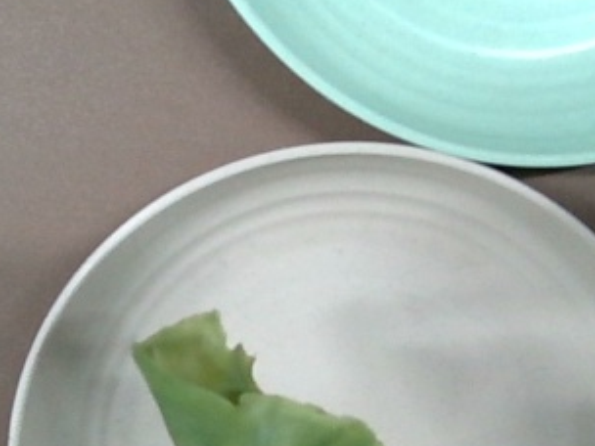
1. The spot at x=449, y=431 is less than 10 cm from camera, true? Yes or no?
no
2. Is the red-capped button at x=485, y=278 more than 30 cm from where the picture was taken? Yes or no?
This photo doesn't show any red-capped button.
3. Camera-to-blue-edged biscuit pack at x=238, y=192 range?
I can't tell, because I don't see any blue-edged biscuit pack.
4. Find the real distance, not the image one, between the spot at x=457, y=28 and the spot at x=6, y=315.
15.6 cm
